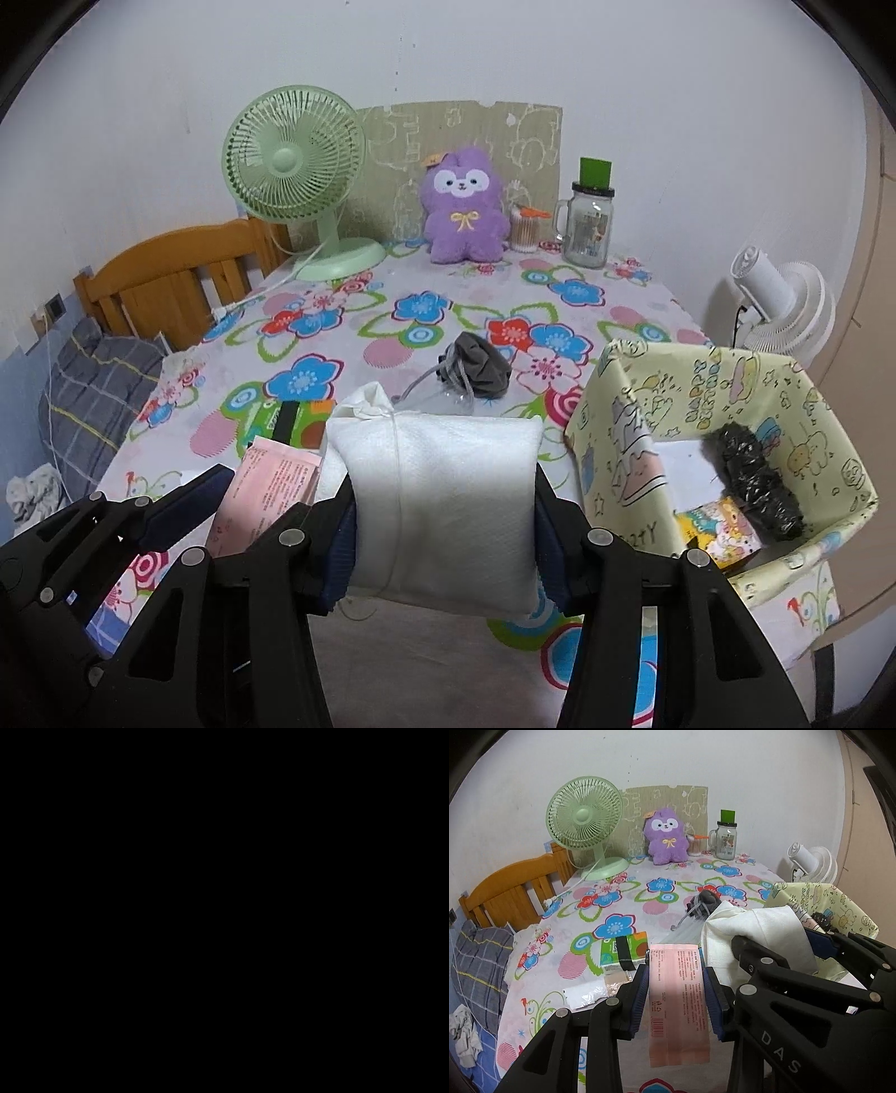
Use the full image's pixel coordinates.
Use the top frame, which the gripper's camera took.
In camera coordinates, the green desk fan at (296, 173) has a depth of 374 millimeters.
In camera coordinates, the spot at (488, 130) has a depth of 506 millimeters.
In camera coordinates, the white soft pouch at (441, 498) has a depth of 100 millimeters.
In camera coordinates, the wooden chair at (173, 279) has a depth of 670 millimeters.
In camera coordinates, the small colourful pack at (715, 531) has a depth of 148 millimeters.
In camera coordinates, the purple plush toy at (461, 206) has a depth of 499 millimeters.
